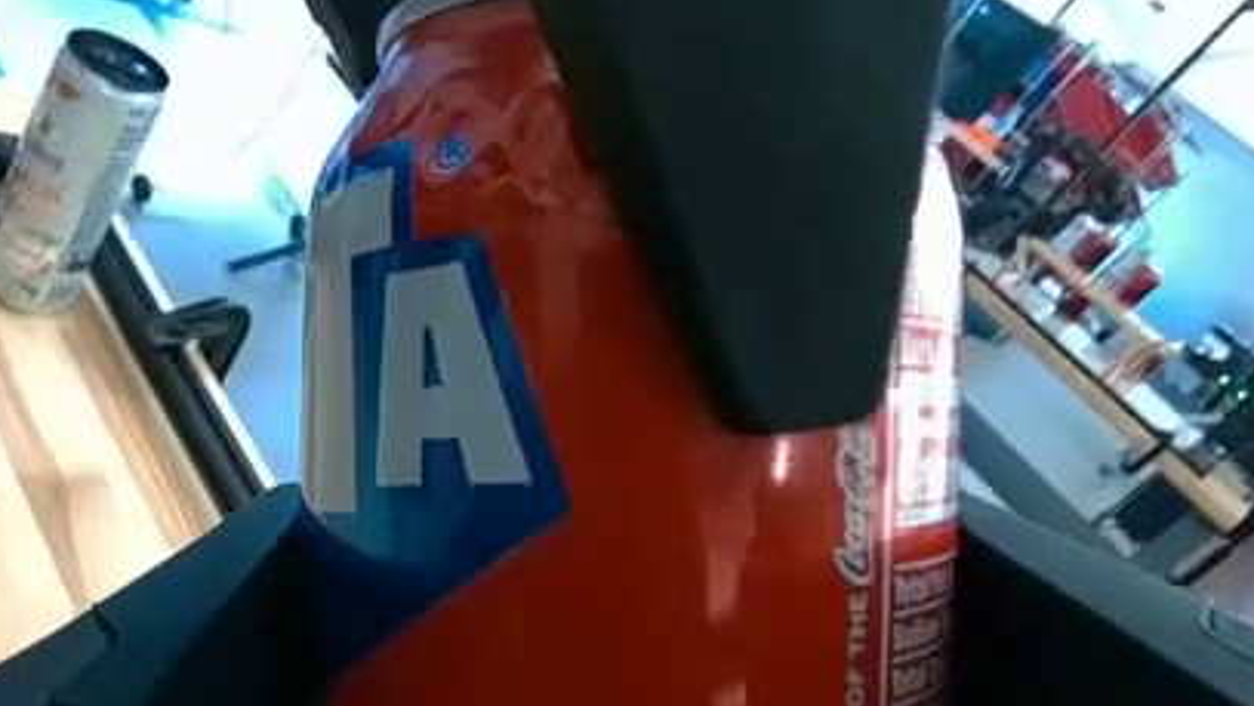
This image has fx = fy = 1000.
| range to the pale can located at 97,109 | 52 cm |
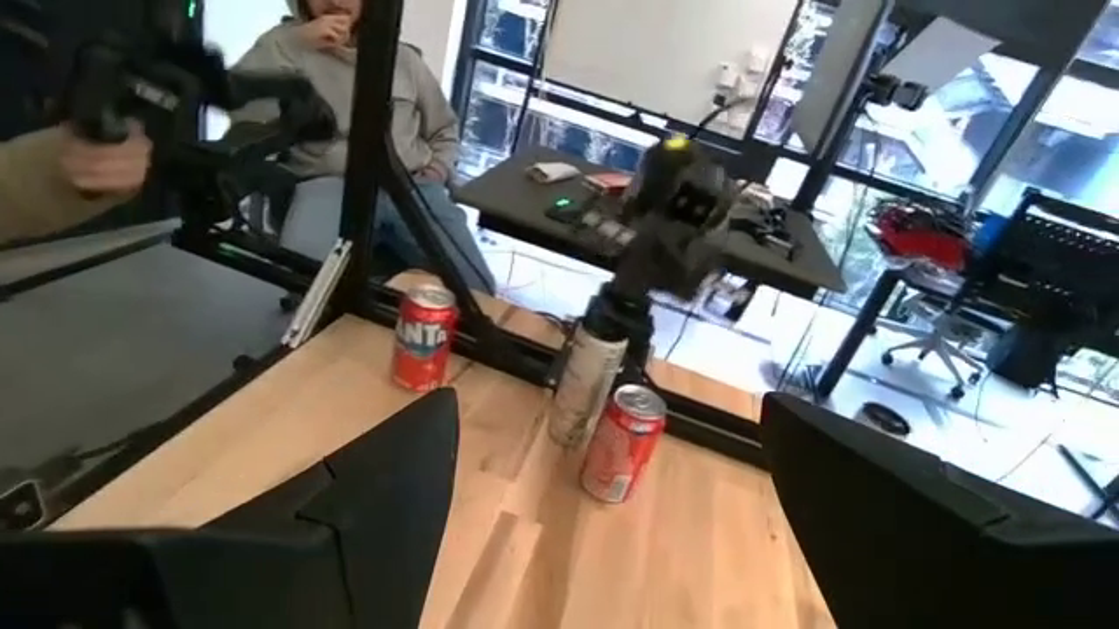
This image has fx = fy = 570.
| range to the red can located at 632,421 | 56 cm |
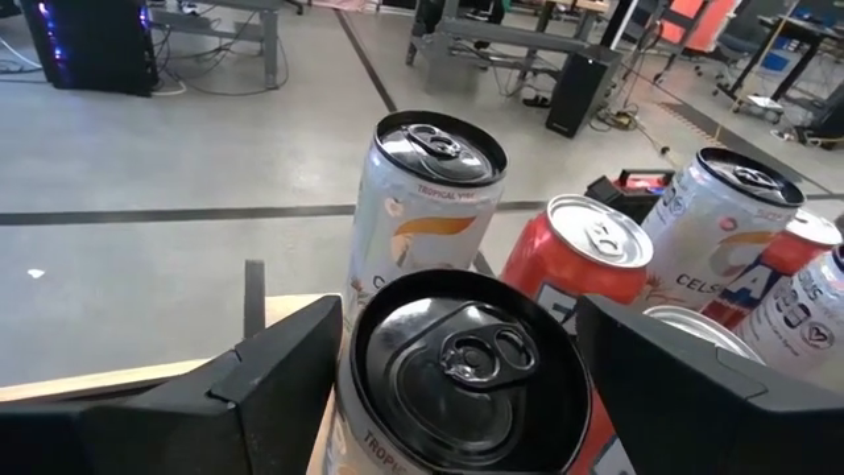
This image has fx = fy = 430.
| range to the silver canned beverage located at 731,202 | 21 cm |
